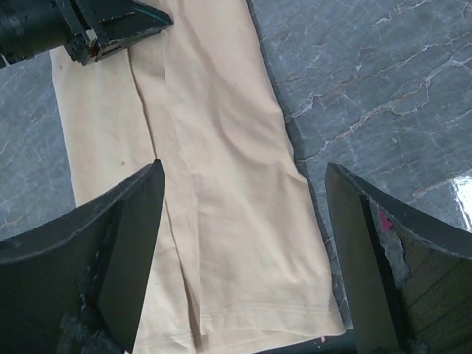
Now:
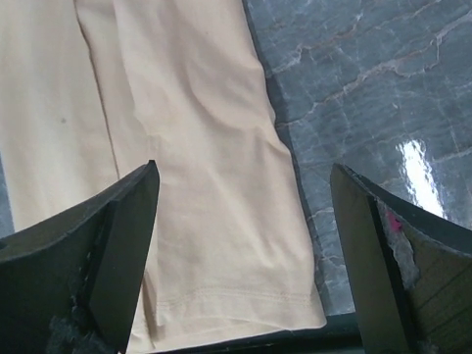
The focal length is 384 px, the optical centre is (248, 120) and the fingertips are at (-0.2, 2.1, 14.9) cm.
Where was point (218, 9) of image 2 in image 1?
[244, 67]
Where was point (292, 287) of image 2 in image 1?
[313, 299]
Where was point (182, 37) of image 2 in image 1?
[216, 90]
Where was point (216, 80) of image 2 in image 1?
[244, 124]
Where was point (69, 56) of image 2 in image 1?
[127, 110]
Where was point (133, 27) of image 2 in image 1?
[178, 84]
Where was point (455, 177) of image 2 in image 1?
[451, 201]
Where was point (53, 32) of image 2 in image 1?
[115, 92]
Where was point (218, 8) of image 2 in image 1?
[244, 66]
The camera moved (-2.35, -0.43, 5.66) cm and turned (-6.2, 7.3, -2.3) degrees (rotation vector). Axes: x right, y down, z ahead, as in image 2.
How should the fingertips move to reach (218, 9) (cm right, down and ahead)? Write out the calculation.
Match in image 1: (244, 67)
Lens distortion: small
With the camera's turn undone = (244, 67) rotated by (6.2, -7.3, 2.3) degrees = (197, 22)
Disparity in x = 197 - 218 = -21 px
Pixels from centre = 197 - 248 = -51 px
Depth = (focal length · move right - pixels from centre · move ahead) / disparity = (384 · (-2.35) - (-51) · 5.66) / (-21) = (-902.4 - (-288.66)) / (-21) = -613.74 / (-21) = 29.2 cm
Right of the camera = (x - centre x) · depth / focal length = (218 - 248) · 29.2 / 384 = -2.3 cm
Down from the camera = (y - centre y) · depth / focal length = (9 - 120) · 29.2 / 384 = -8.4 cm
From the fingertips = (right, down, depth) - fingertips = (-2.3, -8.4, 29.2) - (-0.2, 2.1, 14.9) = (-2.1, -10.5, 14.3) cm
Between the fingers? no
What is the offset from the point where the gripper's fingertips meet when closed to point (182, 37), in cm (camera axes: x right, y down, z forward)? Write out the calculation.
Match in image 1: (216, 90)
Lens distortion: small
With the camera's turn undone = (216, 90) rotated by (6.2, -7.3, 2.3) degrees = (167, 44)
Disparity in x = 167 - 182 = -15 px
Pixels from centre = 167 - 248 = -81 px
Depth = (focal length · move right - pixels from centre · move ahead) / disparity = (384 · (-2.35) - (-81) · 5.66) / (-15) = (-902.4 - (-458.46)) / (-15) = -443.94 / (-15) = 29.6 cm
Right of the camera = (x - centre x) · depth / focal length = (182 - 248) · 29.6 / 384 = -5.1 cm
Down from the camera = (y - centre y) · depth / focal length = (37 - 120) · 29.6 / 384 = -6.4 cm
From the fingertips = (right, down, depth) - fingertips = (-5.1, -6.4, 29.6) - (-0.2, 2.1, 14.9) = (-4.9, -8.5, 14.7) cm
Between the fingers? no
